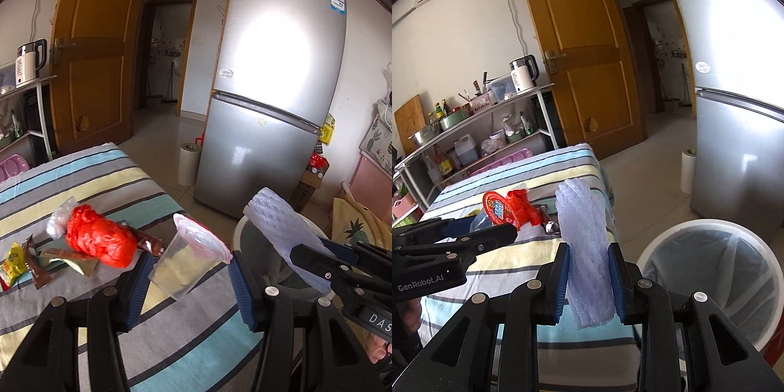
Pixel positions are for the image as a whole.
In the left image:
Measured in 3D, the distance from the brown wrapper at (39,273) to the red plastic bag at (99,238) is 10 cm.
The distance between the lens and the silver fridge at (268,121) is 66 cm.
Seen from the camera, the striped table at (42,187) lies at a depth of 27 cm.
